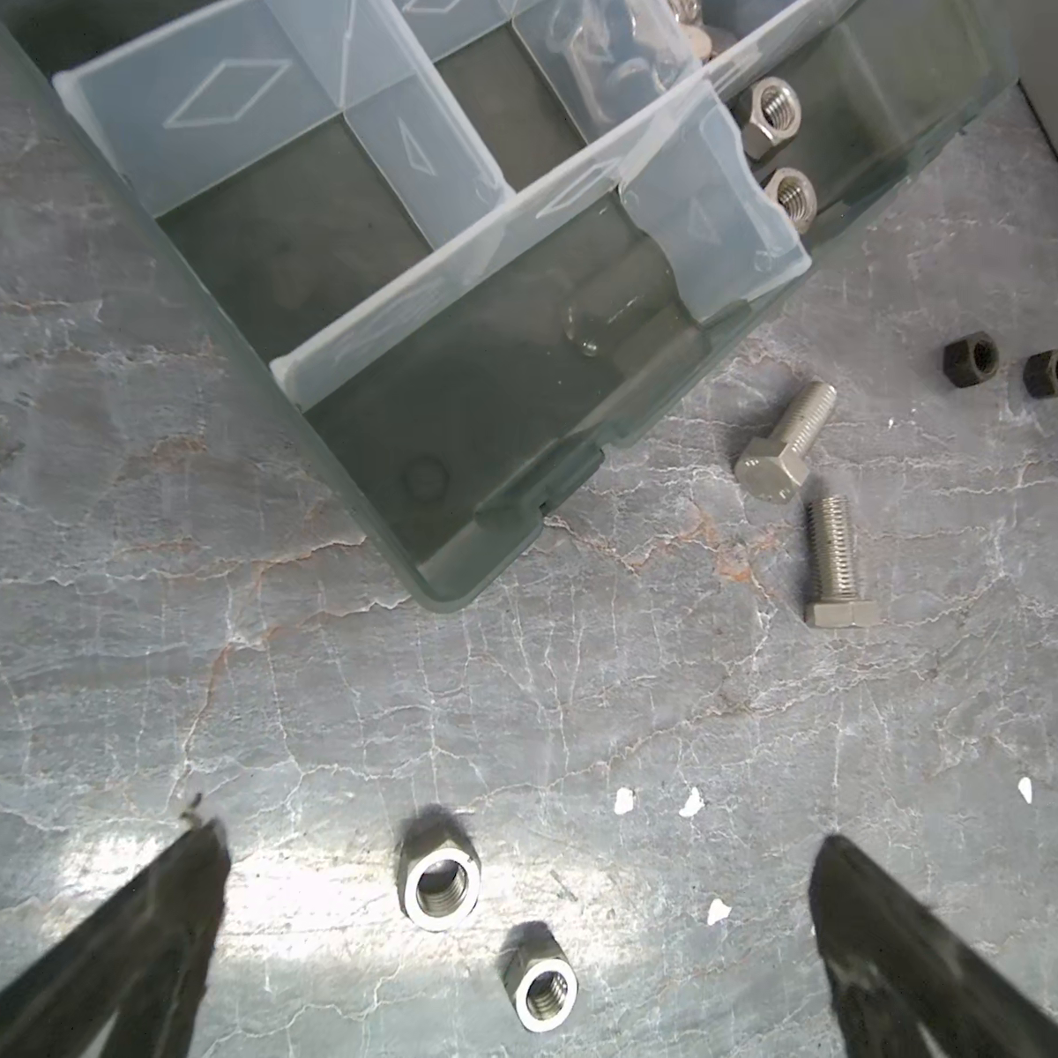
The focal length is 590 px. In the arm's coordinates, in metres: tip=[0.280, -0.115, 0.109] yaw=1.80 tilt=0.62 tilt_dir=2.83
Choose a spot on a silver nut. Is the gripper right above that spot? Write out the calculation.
Silver nut: pixel (541, 986)
Spot straight below the gripper: (400, 708)
Gap right in the picture ≈ 0.046 m
Gap up in the picture ≈ -0.089 m
Picture right, in the arm's axes = (cos(yaw), sin(yaw)) = (cos(1.80), sin(1.80)) = (-0.227, 0.974)
Picture up, in the arm's axes = (-sin(yaw), cos(yaw)) = (-0.974, -0.227)
Move = gap right × picture right + gap up × picture up = 0.046 × (-0.227, 0.974) + (-0.089) × (-0.974, -0.227) = (0.076, 0.065) m
New position = tip + move = (0.280, -0.115) + (0.076, 0.065) = (0.356, -0.050) m
Length of the move = √(0.076² + 0.065²) = 0.100 m
Lined up (within 0.02 m)? 0.100 ≥ 0.02, so no
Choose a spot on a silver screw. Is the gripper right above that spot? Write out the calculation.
Silver screw: pixel (842, 607)
Spot straight below the gripper: (400, 708)
Gap right in the picture ≈ 0.163 m
Gap up in the picture ≈ 0.027 m
Picture right, in the arm's axes = (cos(yaw), sin(yaw)) = (cos(1.80), sin(1.80)) = (-0.227, 0.974)
Picture up, in the arm's axes = (-sin(yaw), cos(yaw)) = (-0.974, -0.227)
Move = gap right × picture right + gap up × picture up = 0.163 × (-0.227, 0.974) + 0.027 × (-0.974, -0.227) = (-0.063, 0.153) m
New position = tip + move = (0.280, -0.115) + (-0.063, 0.153) = (0.217, 0.038) m
Length of the move = √((-0.063)² + 0.153²) = 0.165 m
Lined up (within 0.02 m)? 0.165 ≥ 0.02, so no
